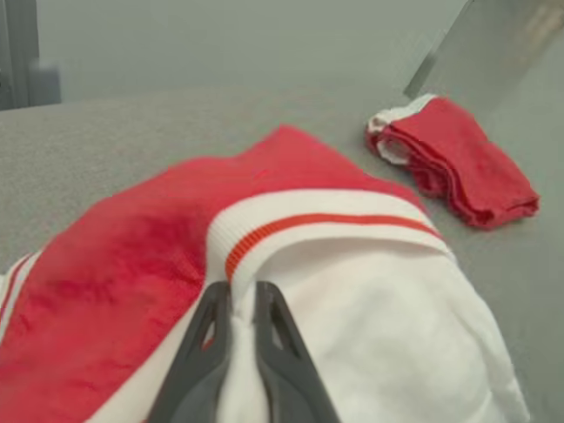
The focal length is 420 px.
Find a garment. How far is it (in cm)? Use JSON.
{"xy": [426, 136], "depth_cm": 39.3}
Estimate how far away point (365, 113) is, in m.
0.481
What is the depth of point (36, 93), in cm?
62.1
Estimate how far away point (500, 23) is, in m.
2.599
